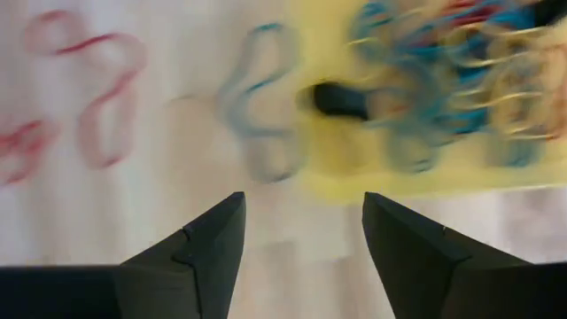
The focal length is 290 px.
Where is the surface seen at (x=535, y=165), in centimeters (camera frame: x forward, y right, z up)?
(23.8, 21.1, -0.5)

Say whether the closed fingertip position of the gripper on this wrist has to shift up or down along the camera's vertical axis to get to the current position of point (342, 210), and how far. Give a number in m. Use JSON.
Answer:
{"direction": "down", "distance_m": 0.022}

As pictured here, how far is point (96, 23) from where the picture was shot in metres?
0.22

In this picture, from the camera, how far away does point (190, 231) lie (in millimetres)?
73

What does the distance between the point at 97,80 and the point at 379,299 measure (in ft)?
0.93

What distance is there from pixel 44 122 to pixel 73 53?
57mm

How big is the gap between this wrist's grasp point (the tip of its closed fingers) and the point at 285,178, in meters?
0.12

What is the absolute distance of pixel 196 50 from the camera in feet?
0.73

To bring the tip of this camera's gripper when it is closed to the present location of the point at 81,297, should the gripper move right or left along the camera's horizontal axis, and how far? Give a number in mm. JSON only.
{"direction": "left", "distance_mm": 35}

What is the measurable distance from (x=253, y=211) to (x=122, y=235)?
10.3cm

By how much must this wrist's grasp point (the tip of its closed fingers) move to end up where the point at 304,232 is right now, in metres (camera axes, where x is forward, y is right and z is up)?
(0.121, 0.007, -0.040)

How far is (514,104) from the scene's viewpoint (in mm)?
234

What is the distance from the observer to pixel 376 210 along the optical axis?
3.89 inches

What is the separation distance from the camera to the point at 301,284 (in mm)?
231

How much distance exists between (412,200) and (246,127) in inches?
5.76

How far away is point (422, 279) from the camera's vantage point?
0.241ft

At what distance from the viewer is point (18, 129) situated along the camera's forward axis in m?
0.22

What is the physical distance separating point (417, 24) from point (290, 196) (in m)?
0.17

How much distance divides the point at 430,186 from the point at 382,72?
0.10 metres

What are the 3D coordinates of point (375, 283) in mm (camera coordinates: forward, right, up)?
(234, 76, -102)

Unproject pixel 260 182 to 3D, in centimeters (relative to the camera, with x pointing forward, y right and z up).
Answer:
(22.8, -1.6, -1.8)

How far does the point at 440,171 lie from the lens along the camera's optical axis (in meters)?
0.23
